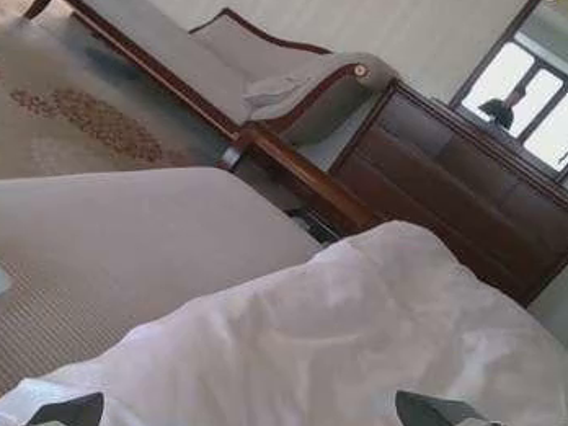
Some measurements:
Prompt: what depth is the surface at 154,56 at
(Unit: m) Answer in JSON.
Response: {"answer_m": 3.325}

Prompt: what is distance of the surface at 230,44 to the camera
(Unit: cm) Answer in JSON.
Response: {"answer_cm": 382.9}

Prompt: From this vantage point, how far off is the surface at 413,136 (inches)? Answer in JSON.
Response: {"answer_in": 126.8}

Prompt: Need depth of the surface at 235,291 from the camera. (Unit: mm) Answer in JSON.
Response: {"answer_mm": 735}

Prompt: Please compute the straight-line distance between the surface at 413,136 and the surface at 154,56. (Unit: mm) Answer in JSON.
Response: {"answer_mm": 1365}

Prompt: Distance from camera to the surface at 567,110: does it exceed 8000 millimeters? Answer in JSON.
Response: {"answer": false}

